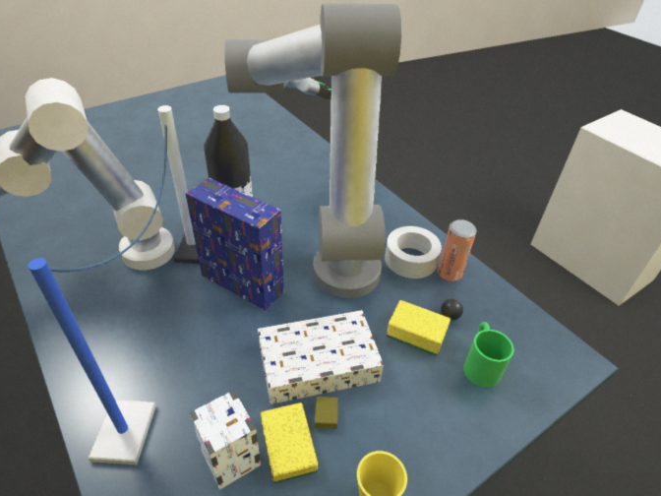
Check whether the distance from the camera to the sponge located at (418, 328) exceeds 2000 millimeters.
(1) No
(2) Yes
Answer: (1) No
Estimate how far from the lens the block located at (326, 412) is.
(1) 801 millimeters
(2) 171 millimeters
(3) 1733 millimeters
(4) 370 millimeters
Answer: (1) 801 millimeters
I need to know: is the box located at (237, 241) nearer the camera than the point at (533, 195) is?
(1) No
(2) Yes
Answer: (2) Yes
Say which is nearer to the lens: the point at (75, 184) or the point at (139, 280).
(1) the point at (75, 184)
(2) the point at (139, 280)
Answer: (2) the point at (139, 280)
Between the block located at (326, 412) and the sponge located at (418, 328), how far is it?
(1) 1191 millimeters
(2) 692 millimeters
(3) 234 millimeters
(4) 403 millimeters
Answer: (3) 234 millimeters
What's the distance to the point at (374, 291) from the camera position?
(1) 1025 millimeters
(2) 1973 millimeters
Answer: (1) 1025 millimeters
